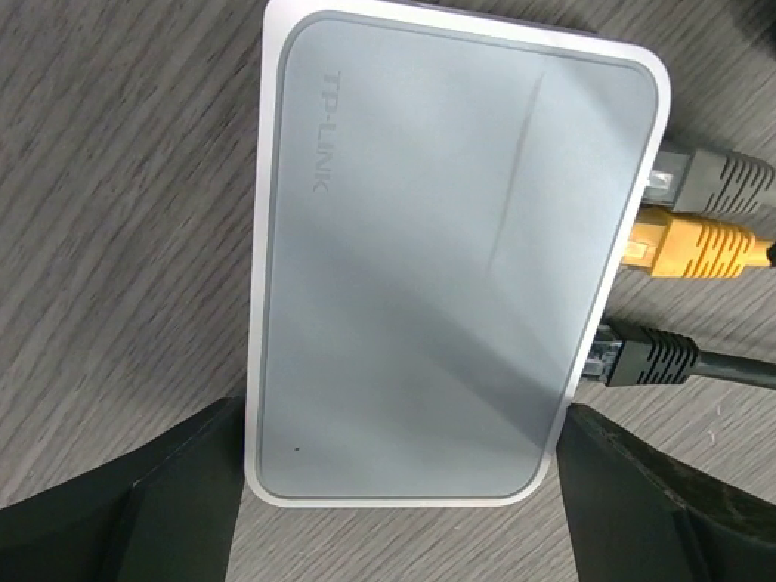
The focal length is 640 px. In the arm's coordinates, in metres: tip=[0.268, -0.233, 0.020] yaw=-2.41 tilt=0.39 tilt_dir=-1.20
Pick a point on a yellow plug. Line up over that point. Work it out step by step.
Yellow plug: pixel (686, 245)
Where the gripper would land: (397, 410)
Gap right in the picture ≈ 0.059 m
Gap up in the picture ≈ 0.041 m
Picture right, in the arm's axes = (cos(yaw), sin(yaw)) = (cos(-2.41), sin(-2.41)) = (-0.744, -0.668)
Picture up, in the arm's axes = (-sin(yaw), cos(yaw)) = (0.668, -0.744)
Move = gap right × picture right + gap up × picture up = 0.059 × (-0.744, -0.668) + 0.041 × (0.668, -0.744) = (-0.017, -0.070) m
Goal = tip + move = (0.268, -0.233) + (-0.017, -0.070) = (0.251, -0.303) m
Distance to move = √((-0.017)² + (-0.070)²) = 0.072 m
Lined up already (within 0.02 m)? 0.072 ≥ 0.02, so no
